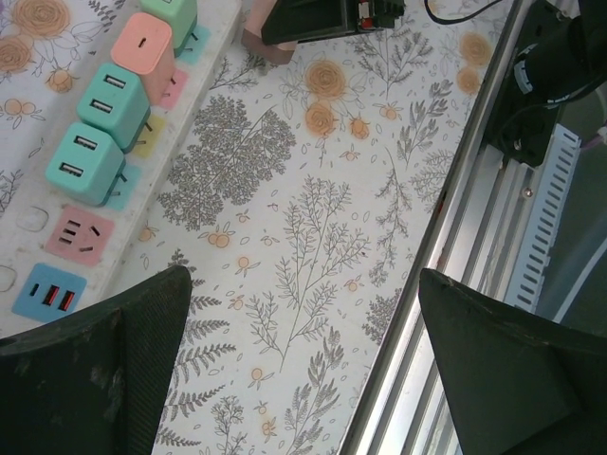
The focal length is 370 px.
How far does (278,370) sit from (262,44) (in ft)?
0.892

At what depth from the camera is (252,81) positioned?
12.96 inches

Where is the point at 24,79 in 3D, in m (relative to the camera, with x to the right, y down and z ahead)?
(-0.212, -0.115, 0.283)

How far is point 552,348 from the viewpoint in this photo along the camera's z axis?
71mm

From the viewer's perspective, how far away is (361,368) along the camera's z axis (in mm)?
315

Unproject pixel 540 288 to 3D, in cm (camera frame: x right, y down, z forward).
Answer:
(24.3, 6.1, 37.3)

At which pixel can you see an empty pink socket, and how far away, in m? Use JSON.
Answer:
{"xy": [81, 232], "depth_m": 0.250}

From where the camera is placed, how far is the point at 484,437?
9.5 centimetres

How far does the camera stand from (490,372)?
3.62 inches

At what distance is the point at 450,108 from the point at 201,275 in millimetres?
295

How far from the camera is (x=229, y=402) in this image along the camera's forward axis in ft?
0.935

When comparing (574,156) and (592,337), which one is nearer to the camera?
(592,337)

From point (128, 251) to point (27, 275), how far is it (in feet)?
0.204

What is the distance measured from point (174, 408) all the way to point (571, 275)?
40.4cm

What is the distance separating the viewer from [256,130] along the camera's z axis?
32.3cm

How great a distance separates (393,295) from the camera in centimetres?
33.2

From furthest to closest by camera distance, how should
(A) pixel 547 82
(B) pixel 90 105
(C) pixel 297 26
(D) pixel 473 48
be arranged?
1. (D) pixel 473 48
2. (A) pixel 547 82
3. (C) pixel 297 26
4. (B) pixel 90 105

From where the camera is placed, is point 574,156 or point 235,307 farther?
point 574,156

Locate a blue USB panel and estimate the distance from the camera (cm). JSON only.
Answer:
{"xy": [47, 289], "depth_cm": 24.0}
